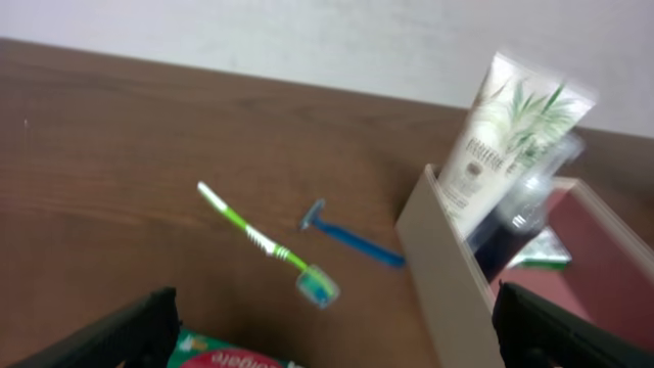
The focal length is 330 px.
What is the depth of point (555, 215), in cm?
38.8
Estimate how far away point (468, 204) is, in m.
0.285
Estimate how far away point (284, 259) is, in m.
0.324
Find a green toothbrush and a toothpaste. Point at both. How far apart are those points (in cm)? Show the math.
Green toothbrush: at (317, 285), depth ≈ 29.5 cm
Toothpaste: at (529, 106), depth ≈ 23.6 cm
Offset across the image ≈ 21.2 cm
Depth offset = 29.5 − 23.6 = 5.9 cm
Straight-line distance = √(offset across the image² + depth offset²) = √(21.2² + 5.9²) = 22.0 cm
